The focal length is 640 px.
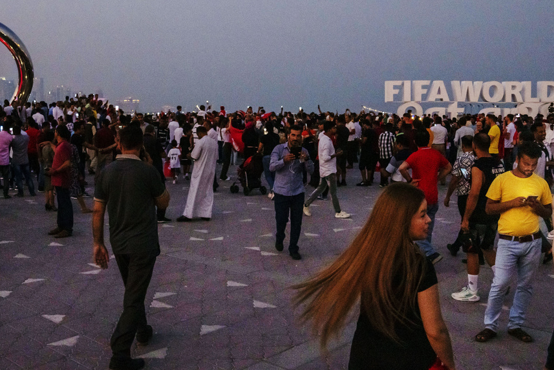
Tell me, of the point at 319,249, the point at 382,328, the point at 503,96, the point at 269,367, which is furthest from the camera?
the point at 503,96

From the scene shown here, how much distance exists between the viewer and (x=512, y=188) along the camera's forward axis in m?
5.45

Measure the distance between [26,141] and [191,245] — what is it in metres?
6.04

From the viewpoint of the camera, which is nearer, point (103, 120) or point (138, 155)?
point (138, 155)

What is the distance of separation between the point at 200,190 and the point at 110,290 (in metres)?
4.56

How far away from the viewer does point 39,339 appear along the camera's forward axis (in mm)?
5418

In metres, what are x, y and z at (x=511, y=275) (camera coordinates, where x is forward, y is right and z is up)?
(5.48, 1.93, -0.74)

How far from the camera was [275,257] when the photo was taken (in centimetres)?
858

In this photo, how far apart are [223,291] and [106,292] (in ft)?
4.13

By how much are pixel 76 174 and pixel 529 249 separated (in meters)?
7.89

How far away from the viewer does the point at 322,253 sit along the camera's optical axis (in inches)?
349

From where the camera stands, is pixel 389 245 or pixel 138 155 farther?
pixel 138 155

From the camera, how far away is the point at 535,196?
534 centimetres

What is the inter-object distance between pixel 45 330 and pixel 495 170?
477 centimetres

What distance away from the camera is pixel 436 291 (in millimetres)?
2660

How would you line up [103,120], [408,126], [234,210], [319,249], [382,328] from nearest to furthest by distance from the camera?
[382,328] < [319,249] < [234,210] < [408,126] < [103,120]

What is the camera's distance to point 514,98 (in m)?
36.2

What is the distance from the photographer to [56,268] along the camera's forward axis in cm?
782

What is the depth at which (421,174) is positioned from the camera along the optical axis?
7750mm

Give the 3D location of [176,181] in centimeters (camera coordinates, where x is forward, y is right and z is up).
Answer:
(1699, -268, 9)

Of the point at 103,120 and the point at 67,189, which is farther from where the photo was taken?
the point at 103,120

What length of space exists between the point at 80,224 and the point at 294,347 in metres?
6.65

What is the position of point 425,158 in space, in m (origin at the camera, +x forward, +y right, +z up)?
(7.78, 1.75, 0.32)
